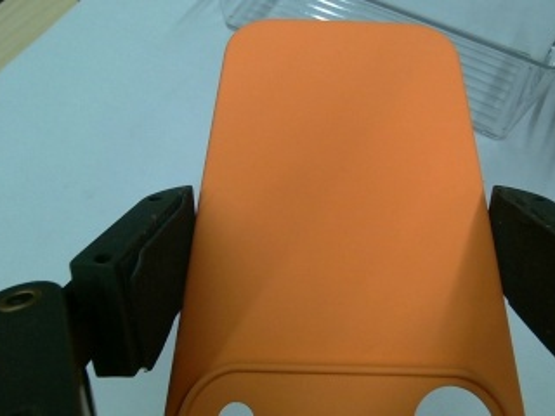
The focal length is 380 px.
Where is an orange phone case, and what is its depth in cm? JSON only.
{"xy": [344, 215], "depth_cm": 8.8}
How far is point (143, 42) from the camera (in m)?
0.320
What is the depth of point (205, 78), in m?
0.304
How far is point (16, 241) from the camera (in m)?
0.248
